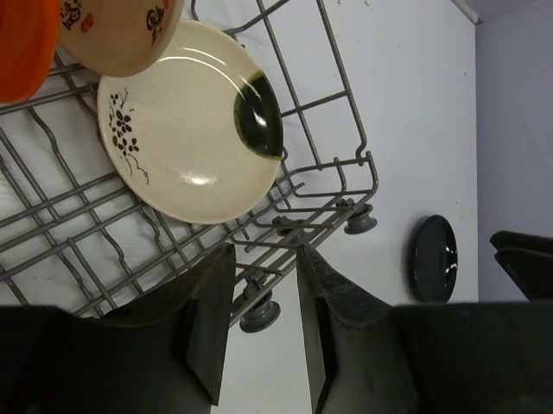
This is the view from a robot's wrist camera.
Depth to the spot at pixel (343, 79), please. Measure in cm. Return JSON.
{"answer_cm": 26.2}

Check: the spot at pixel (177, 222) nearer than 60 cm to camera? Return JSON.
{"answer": true}

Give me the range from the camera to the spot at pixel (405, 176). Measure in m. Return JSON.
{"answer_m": 0.498}

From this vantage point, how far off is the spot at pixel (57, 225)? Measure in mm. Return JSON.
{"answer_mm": 211}

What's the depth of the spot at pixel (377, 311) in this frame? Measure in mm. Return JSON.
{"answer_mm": 73}

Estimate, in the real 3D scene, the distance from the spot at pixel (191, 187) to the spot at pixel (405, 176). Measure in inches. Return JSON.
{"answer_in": 13.9}

